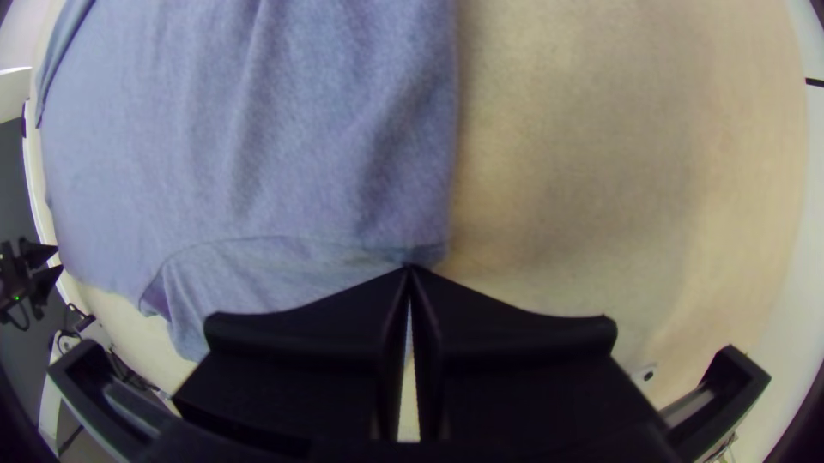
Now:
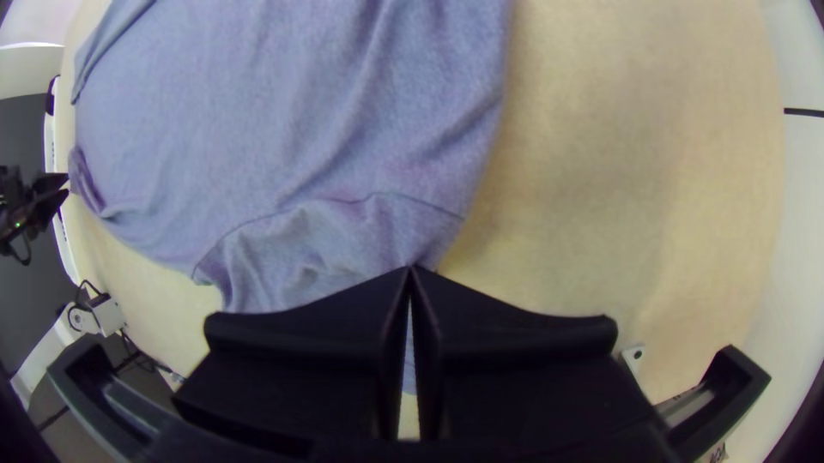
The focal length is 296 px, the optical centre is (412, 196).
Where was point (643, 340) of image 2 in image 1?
[655, 362]
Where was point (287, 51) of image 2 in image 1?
[182, 42]
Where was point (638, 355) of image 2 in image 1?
[650, 375]
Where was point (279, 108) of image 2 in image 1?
[177, 112]
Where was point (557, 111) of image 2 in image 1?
[540, 71]
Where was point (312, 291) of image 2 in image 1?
hidden
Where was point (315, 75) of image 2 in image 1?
[207, 65]
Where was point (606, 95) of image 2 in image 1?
[613, 47]
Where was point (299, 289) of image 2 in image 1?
hidden
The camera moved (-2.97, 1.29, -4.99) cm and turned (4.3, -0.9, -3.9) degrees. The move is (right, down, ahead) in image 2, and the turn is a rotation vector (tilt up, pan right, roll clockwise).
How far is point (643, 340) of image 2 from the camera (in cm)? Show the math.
Match in image 1: (655, 362)
Lens distortion: too large to triangulate
Depth by eye: about 15.5 cm
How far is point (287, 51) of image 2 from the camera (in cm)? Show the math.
Match in image 1: (182, 42)
Lens distortion: too large to triangulate
Depth by eye: about 15.3 cm
